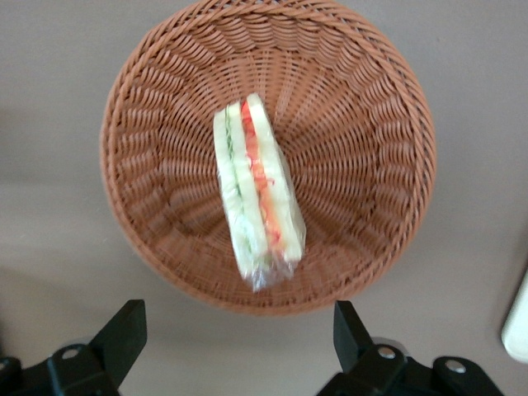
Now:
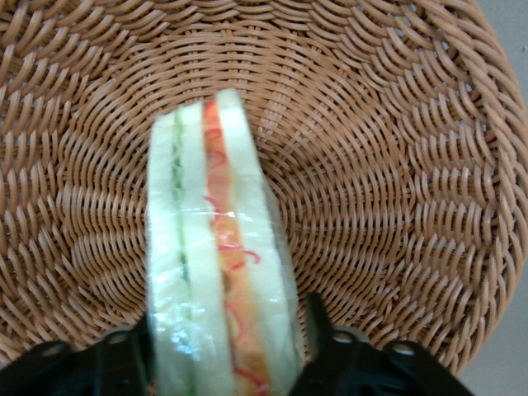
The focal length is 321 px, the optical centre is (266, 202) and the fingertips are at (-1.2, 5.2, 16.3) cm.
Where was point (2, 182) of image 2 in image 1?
[130, 164]
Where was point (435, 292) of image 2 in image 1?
[392, 200]
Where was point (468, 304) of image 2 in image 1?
[407, 203]
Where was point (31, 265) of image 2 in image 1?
[149, 211]
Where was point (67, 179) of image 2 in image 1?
[164, 156]
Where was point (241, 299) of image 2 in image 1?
[266, 200]
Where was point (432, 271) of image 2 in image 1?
[390, 187]
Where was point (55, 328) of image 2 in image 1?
[168, 247]
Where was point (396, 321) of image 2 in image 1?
[373, 222]
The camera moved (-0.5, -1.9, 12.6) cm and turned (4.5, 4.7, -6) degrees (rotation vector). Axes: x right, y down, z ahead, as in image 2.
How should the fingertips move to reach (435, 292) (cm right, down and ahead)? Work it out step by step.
In image 1: (392, 200)
Lens distortion: small
Without the rotation = (392, 200) rotated by (-4.5, -4.7, 6) degrees = (361, 236)
Shift in x = 361 - 435 = -74 px
Pixels from centre = 361 - 266 = 95 px
Depth = (focal length * move right - pixels from centre * move ahead) / shift = (321 * (-0.5) - 95 * 12.6) / (-74) = (-160.5 - 1197) / (-74) = -1357.5 / (-74) = 18.3 cm
Right of the camera = (x - centre x) * depth / focal length = (435 - 266) * 18.3 / 321 = 9.6 cm
Down from the camera = (y - centre y) * depth / focal length = (292 - 202) * 18.3 / 321 = 5.1 cm
Offset = (right, down, depth) - fingertips = (9.6, 5.1, 18.3) - (-1.2, 5.2, 16.3) = (10.8, -0.1, 2.0) cm
Would closing now pinch that exact spot? no
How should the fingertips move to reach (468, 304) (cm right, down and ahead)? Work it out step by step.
In image 1: (407, 203)
Lens distortion: small
Without the rotation = (407, 203) rotated by (-4.5, -4.7, 6) degrees = (375, 241)
Shift in x = 375 - 468 = -93 px
Pixels from centre = 375 - 266 = 109 px
Depth = (focal length * move right - pixels from centre * move ahead) / shift = (321 * (-0.5) - 109 * 12.6) / (-93) = (-160.5 - 1373.4) / (-93) = -1533.9 / (-93) = 16.5 cm
Right of the camera = (x - centre x) * depth / focal length = (468 - 266) * 16.5 / 321 = 10.4 cm
Down from the camera = (y - centre y) * depth / focal length = (304 - 202) * 16.5 / 321 = 5.2 cm
Offset = (right, down, depth) - fingertips = (10.4, 5.2, 16.5) - (-1.2, 5.2, 16.3) = (11.6, 0.0, 0.2) cm
Would closing now pinch that exact spot? no
